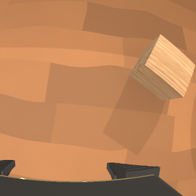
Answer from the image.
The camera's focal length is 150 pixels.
> For this image, determine the depth of the block at column 164, row 69.
A: 4.9 inches B: 2.4 inches
A
> What's the range from the camera to pixel column 185, row 105?
A: 6.7 inches B: 14.6 inches
A
> Quick one: depth of pixel column 10, row 78?
A: 19.8 inches B: 8.6 inches C: 13.1 inches D: 5.7 inches
D
> In this picture, how far from the camera is pixel column 94, row 166?
A: 21.4 inches B: 11.2 inches C: 5.9 inches
C
> How far is it from the block at column 164, row 69 over to pixel column 178, row 138?
A: 1.9 inches B: 1.0 inches C: 3.7 inches D: 0.5 inches
C
> Report the depth value at pixel column 95, row 168.
A: 8.4 inches B: 5.9 inches C: 12.1 inches D: 17.5 inches
B
> I need to know if pixel column 178, row 138 is closer than 3 inches to the camera.
A: No B: Yes
A
> How far is pixel column 10, row 78 to pixel column 185, row 105?
A: 8.3 inches B: 5.4 inches
A
